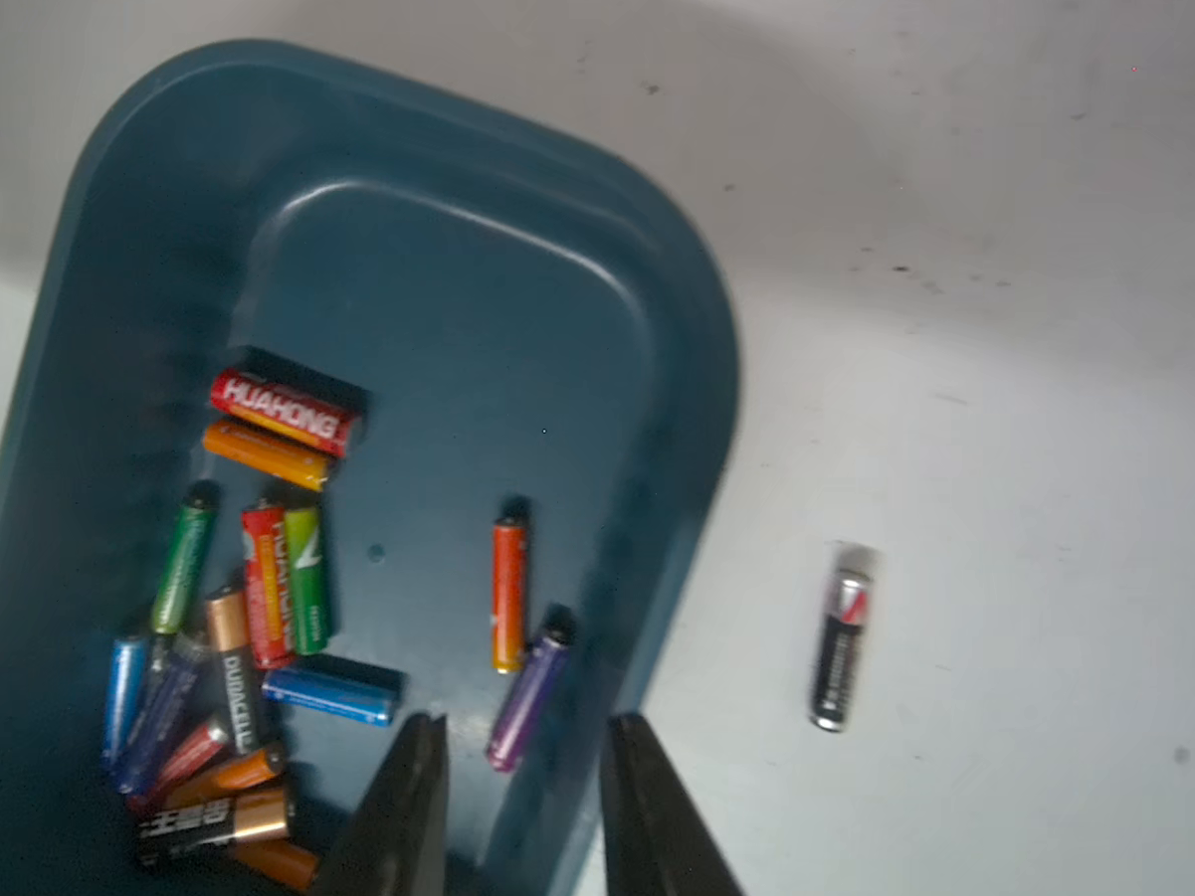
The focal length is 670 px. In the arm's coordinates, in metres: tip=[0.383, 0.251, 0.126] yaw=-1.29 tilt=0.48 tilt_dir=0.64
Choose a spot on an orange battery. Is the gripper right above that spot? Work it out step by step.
Orange battery: pixel (508, 593)
Going straight down, the gripper lands at: (574, 541)
Error right in the image ~ -0.019 m
Error up in the image ~ -0.014 m
Image right, in the arm's axes = (cos(yaw), sin(yaw)) = (cos(-1.29), sin(-1.29)) = (0.277, -0.961)
Image up, in the arm's axes = (-sin(yaw), cos(yaw)) = (0.961, 0.277)
Move = error right * image right + error up * image up = -0.019 * (0.277, -0.961) + (-0.014) * (0.961, 0.277) = (-0.019, 0.014) m
Goal = tip + move = (0.383, 0.251) + (-0.019, 0.014) = (0.364, 0.265) m
Length of the move = sqrt((-0.019)**2 + 0.014**2) = 0.024 m
Lined up (within 0.02 m)? 0.024 >= 0.02, so no
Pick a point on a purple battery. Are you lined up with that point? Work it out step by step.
Purple battery: pixel (527, 687)
Going straight down, the gripper lands at: (574, 541)
Error right in the image ~ -0.013 m
Error up in the image ~ -0.042 m
Image right, in the arm's axes = (cos(yaw), sin(yaw)) = (cos(-1.29), sin(-1.29)) = (0.277, -0.961)
Image up, in the arm's axes = (-sin(yaw), cos(yaw)) = (0.961, 0.277)
Move = error right * image right + error up * image up = -0.013 * (0.277, -0.961) + (-0.042) * (0.961, 0.277) = (-0.044, 0.001) m
Goal = tip + move = (0.383, 0.251) + (-0.044, 0.001) = (0.339, 0.252) m
Length of the move = sqrt((-0.044)**2 + 0.001**2) = 0.044 m
Lined up (within 0.02 m)? 0.044 >= 0.02, so no
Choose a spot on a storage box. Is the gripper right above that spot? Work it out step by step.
Storage box: pixel (480, 264)
Going straight down, the gripper lands at: (574, 541)
Error right in the image ~ -0.030 m
Error up in the image ~ 0.079 m
Image right, in the arm's axes = (cos(yaw), sin(yaw)) = (cos(-1.29), sin(-1.29)) = (0.277, -0.961)
Image up, in the arm's axes = (-sin(yaw), cos(yaw)) = (0.961, 0.277)
Move = error right * image right + error up * image up = -0.030 * (0.277, -0.961) + 0.079 * (0.961, 0.277) = (0.068, 0.051) m
Goal = tip + move = (0.383, 0.251) + (0.068, 0.051) = (0.451, 0.302) m
Length of the move = sqrt(0.068**2 + 0.051**2) = 0.085 m
Lined up (within 0.02 m)? 0.085 >= 0.02, so no
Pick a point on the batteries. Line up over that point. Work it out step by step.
Batteries: pixel (268, 593)
Going straight down, the gripper lands at: (574, 541)
Error right in the image ~ -0.096 m
Error up in the image ~ -0.018 m
Image right, in the arm's axes = (cos(yaw), sin(yaw)) = (cos(-1.29), sin(-1.29)) = (0.277, -0.961)
Image up, in the arm's axes = (-sin(yaw), cos(yaw)) = (0.961, 0.277)
Move = error right * image right + error up * image up = -0.096 * (0.277, -0.961) + (-0.018) * (0.961, 0.277) = (-0.044, 0.087) m
Goal = tip + move = (0.383, 0.251) + (-0.044, 0.087) = (0.339, 0.338) m
Length of the move = sqrt((-0.044)**2 + 0.087**2) = 0.097 m
Lined up to begin with (within 0.02 m)? 0.097 >= 0.02, so no
